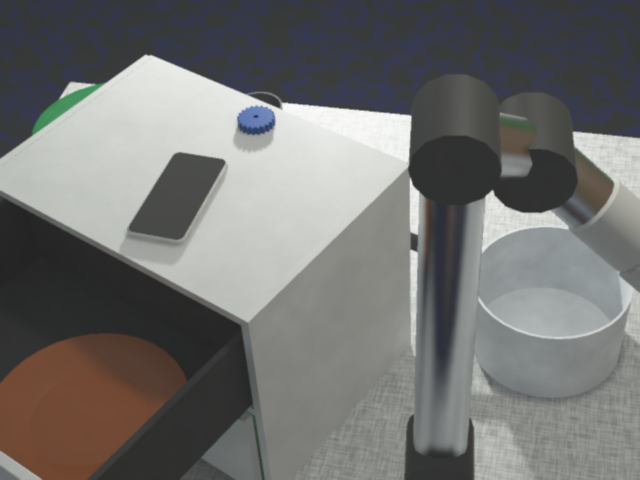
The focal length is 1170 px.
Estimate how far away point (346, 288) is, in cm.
133.0
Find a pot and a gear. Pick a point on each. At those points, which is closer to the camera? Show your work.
Pot: pixel (551, 303), depth ≈ 158.7 cm
Gear: pixel (256, 120), depth ≈ 140.1 cm
Comparison: 140.1 < 158.7
Closer: gear
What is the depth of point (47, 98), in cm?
319.4
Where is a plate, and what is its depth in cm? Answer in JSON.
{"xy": [82, 402], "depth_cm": 129.7}
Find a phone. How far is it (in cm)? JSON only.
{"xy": [177, 198], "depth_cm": 131.0}
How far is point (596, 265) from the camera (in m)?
1.539
